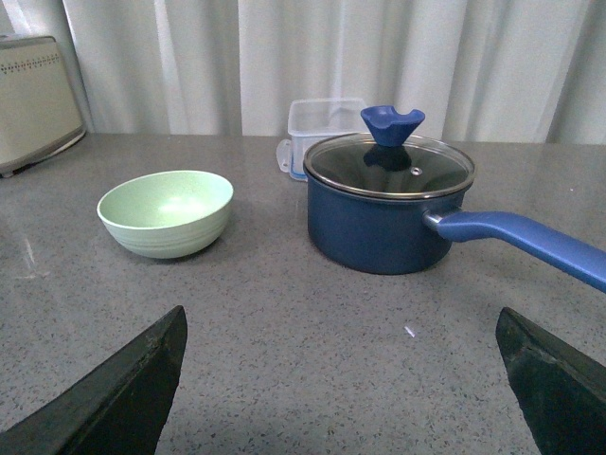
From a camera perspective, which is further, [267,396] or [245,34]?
[245,34]

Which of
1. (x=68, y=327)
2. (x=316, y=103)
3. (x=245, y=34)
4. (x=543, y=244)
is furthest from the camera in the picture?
(x=316, y=103)

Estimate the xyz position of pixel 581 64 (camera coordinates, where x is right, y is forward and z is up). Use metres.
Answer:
(0.507, 0.681, 0.305)

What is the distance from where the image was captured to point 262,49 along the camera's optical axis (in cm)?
67.0

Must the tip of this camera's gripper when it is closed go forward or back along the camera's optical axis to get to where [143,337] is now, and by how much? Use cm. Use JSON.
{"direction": "back", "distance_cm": 1.7}

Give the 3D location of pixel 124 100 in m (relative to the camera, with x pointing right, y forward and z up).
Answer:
(-0.352, 0.737, 0.258)

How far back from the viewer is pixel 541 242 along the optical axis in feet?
0.806

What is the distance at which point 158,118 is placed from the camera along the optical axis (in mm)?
769

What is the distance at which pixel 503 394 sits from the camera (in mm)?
254

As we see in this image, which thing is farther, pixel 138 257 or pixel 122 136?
pixel 122 136

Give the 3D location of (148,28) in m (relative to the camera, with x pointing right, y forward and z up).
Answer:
(-0.279, 0.670, 0.364)

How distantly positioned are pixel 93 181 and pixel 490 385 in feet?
1.877

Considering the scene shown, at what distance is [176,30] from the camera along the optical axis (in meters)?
0.654

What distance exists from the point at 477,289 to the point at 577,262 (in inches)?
5.04

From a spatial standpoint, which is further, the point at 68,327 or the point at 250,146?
the point at 250,146

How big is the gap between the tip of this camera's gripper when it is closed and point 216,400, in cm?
18.8

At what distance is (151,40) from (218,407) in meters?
0.670

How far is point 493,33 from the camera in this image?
652mm

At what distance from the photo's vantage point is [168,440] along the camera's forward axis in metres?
0.228

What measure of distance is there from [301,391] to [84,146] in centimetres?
65.8

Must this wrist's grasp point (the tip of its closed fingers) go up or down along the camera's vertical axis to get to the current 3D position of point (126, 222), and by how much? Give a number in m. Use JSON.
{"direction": "up", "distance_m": 0.033}

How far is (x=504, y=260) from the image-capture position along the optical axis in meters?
0.390

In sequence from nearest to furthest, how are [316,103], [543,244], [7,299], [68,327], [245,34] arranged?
[543,244], [68,327], [7,299], [245,34], [316,103]

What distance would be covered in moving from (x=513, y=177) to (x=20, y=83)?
2.552 ft

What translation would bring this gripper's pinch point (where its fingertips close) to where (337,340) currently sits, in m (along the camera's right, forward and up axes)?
(0.019, 0.196, -0.063)

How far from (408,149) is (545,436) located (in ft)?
1.116

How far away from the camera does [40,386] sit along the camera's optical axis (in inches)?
10.26
